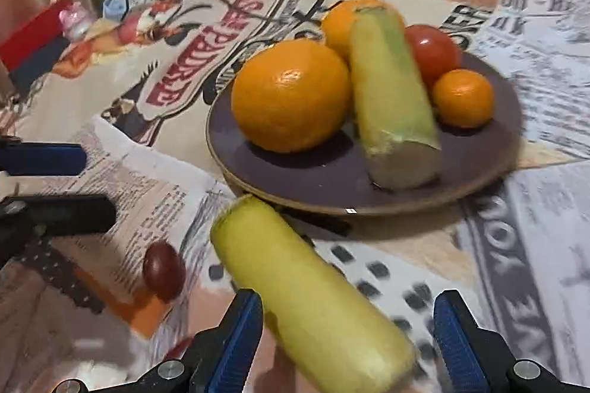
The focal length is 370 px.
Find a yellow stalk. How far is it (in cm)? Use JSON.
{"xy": [312, 312], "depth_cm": 12.3}
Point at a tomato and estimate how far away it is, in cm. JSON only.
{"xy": [434, 51], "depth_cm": 20.5}
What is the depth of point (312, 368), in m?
0.117
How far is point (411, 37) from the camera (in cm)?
20.6
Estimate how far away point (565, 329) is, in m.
0.139
